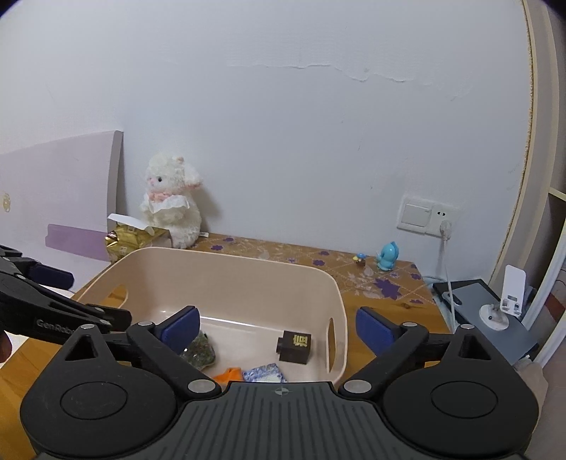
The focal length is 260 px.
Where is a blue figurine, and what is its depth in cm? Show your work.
Location: (390, 253)
Edges: (381, 269), (394, 241)
Size in the image = √((394 − 381)² + (269 − 241)²) = 31 px
True size ≈ 7.4 cm
Depth = focal length × true size ÷ size in the image = 260 × 7.4 ÷ 31 = 62.1 cm
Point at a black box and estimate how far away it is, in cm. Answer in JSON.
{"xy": [293, 347], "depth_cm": 33.0}
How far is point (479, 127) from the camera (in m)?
0.487
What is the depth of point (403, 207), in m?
0.612
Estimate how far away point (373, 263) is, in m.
0.638
